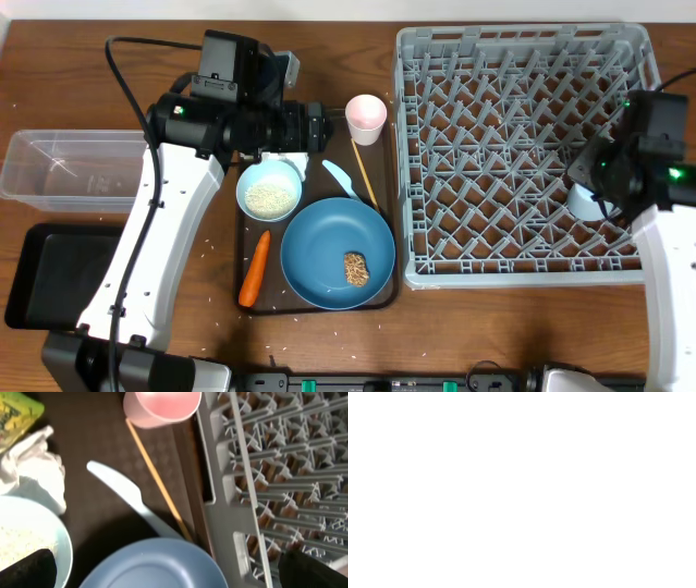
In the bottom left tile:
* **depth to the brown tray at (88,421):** 31.1 cm.
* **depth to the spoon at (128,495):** 31.9 cm.
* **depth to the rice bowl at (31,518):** 26.3 cm.
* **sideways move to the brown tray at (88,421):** Left by 9.6 cm.
